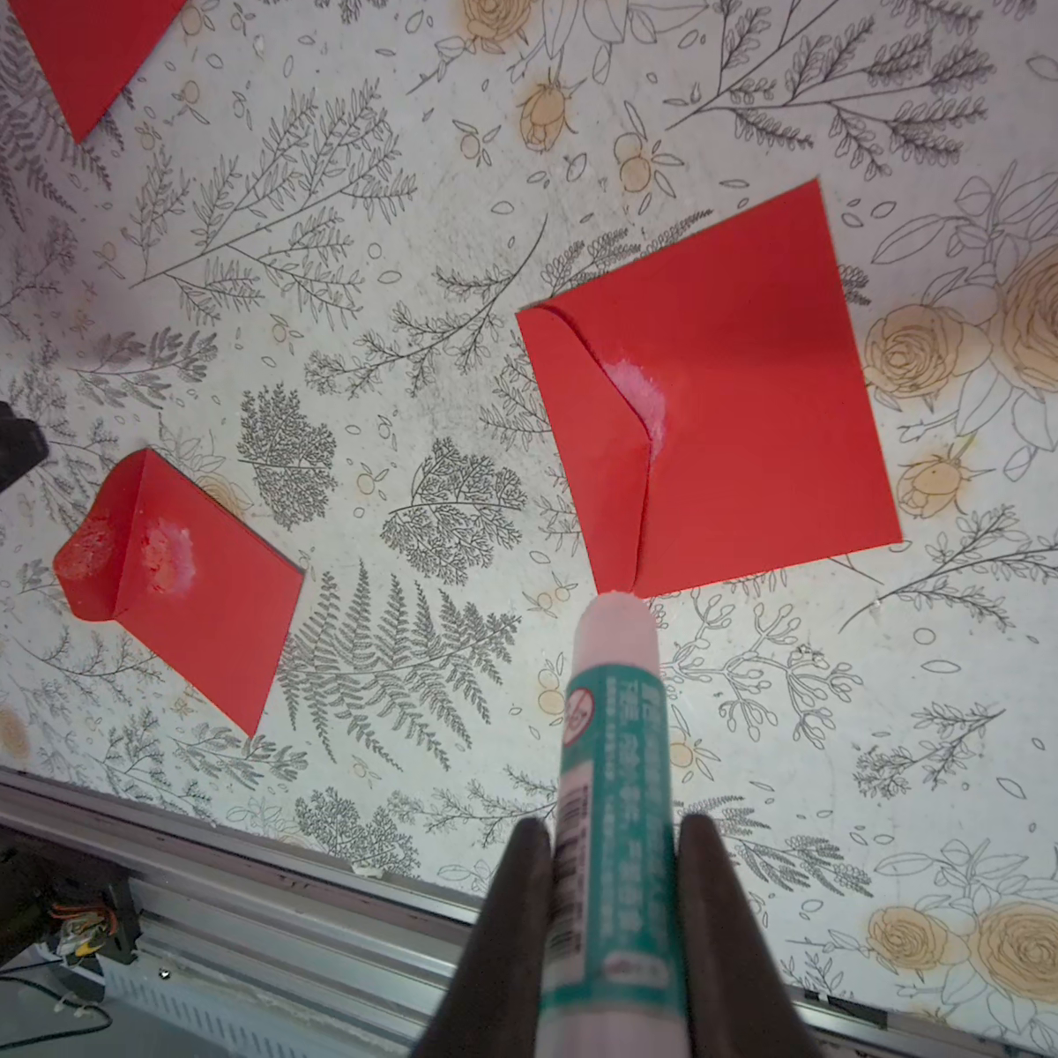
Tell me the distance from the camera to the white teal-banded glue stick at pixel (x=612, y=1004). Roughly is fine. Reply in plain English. 63 mm, roughly.
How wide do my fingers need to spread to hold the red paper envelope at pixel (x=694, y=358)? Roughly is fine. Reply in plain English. About 103 mm.
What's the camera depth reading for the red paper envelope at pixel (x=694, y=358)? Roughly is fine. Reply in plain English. Looks like 195 mm.
